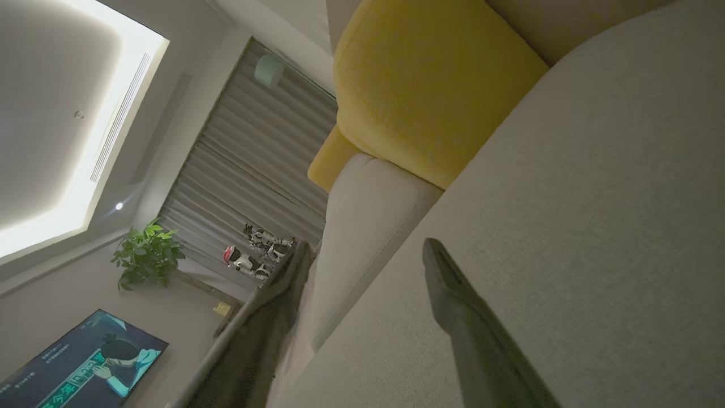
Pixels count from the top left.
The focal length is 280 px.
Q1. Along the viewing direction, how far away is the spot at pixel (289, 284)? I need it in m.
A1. about 0.086 m

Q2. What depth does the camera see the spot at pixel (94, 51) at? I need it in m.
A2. about 2.114 m

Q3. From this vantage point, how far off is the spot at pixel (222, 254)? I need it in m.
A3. about 4.070 m

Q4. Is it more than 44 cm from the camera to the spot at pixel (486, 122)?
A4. yes

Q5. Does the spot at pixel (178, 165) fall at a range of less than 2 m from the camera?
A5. no

